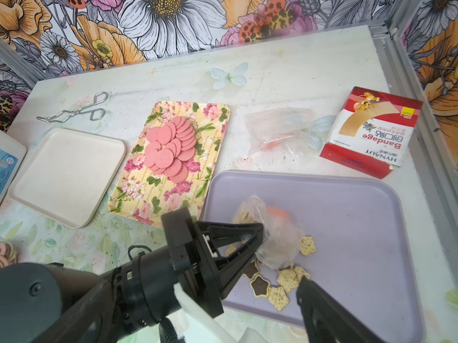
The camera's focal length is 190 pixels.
* **forward distance from the gripper tips along the gripper's axis to the purple tray at (353, 213) (meters):** 0.198
* **the purple tray at (353, 213) lateral offset from jaws (meters; count left as positive):** -0.238
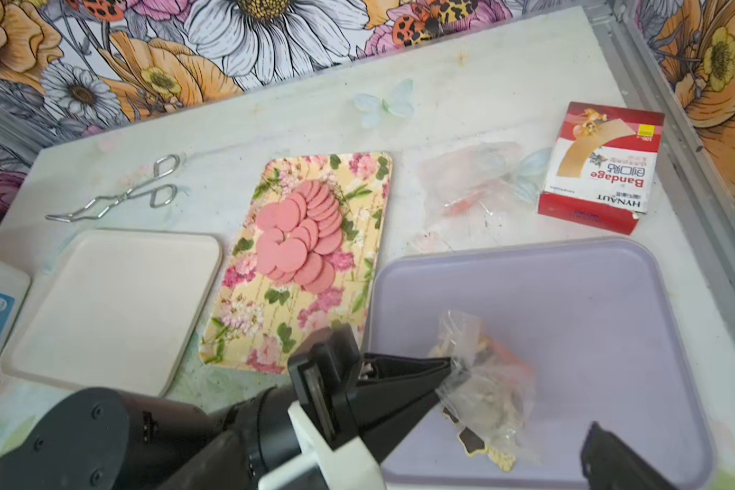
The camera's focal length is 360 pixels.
* **forward distance from the gripper tips along the gripper's axis to the purple tray at (604, 325) (meters):** 0.228
* **the purple tray at (604, 325) lateral offset from jaws (meters; positive means left):** -0.189
